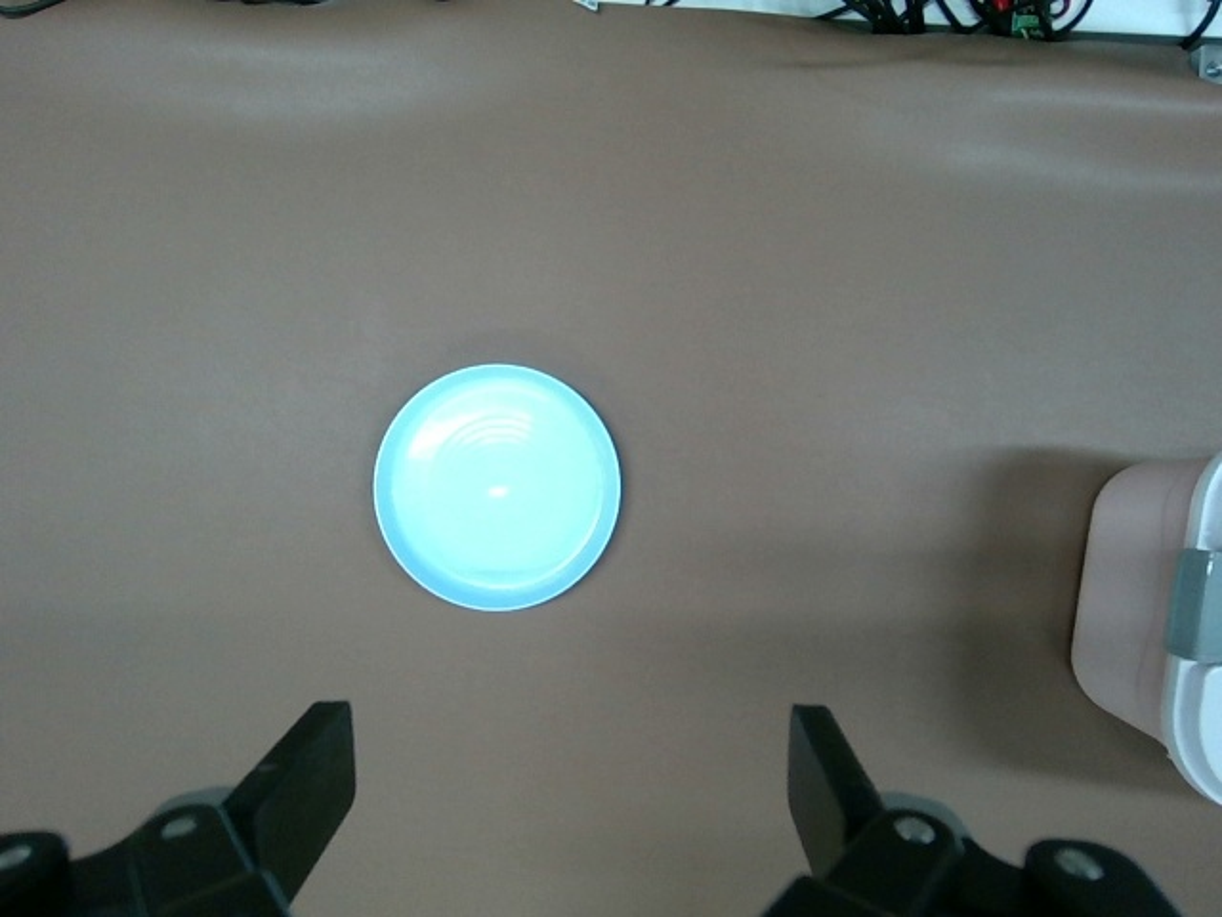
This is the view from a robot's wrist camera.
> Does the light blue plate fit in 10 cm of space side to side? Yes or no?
no
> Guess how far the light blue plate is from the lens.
around 57.0 cm
